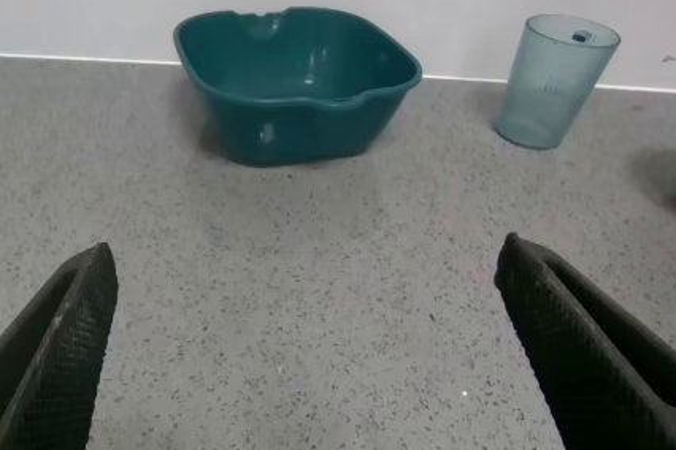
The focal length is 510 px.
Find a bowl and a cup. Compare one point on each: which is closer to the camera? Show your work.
Bowl: at (302, 73), depth ≈ 58.1 cm
Cup: at (567, 43), depth ≈ 45.0 cm
Compare the depths: 45.0 < 58.1
Closer: cup
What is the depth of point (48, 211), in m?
0.416
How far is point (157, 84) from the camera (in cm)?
58.5
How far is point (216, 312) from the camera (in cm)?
34.9
